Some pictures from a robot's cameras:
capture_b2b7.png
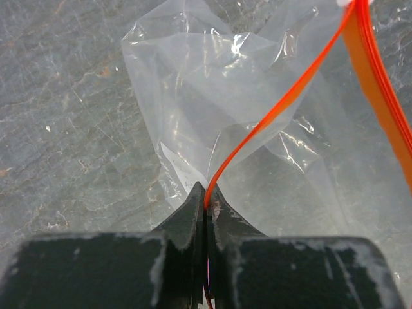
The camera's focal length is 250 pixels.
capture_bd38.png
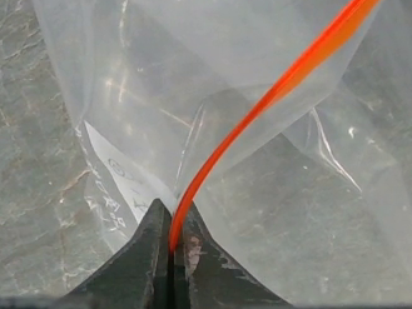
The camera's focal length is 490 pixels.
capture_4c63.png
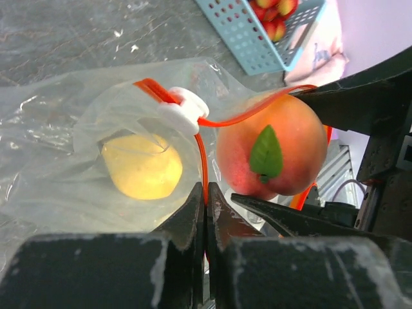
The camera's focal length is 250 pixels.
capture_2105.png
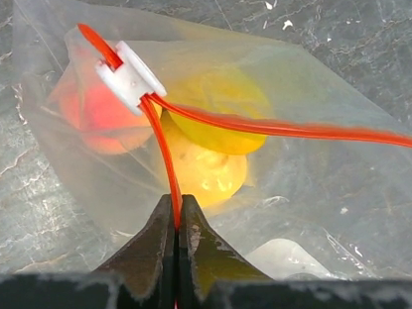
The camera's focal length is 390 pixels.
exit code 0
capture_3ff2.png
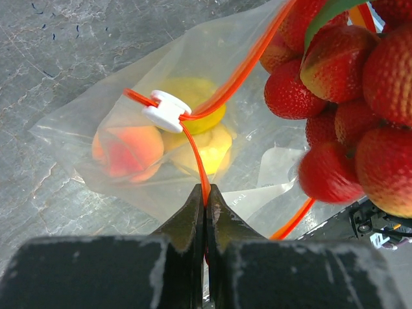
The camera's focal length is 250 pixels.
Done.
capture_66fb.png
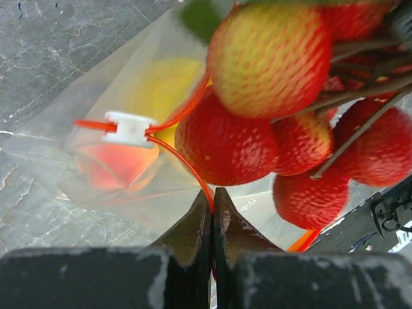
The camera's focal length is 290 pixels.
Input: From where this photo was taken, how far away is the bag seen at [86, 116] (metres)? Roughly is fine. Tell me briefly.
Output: The camera is 0.31 m from the bag seen at [86, 116].
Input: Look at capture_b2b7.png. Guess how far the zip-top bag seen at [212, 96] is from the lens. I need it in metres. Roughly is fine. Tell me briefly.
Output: Somewhere near 0.32 m.
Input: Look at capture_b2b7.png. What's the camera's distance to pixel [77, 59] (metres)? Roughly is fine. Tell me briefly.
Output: Looks like 0.37 m.
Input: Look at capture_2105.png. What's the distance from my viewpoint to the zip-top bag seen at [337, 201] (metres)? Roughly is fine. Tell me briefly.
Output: About 0.42 m from the camera.
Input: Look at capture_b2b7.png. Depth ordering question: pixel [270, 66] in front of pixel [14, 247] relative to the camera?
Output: yes
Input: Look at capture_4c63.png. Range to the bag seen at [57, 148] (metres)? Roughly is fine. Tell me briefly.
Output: I'd say 0.27 m.
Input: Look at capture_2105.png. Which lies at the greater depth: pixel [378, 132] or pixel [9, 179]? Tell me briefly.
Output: Pixel [378, 132] is further.
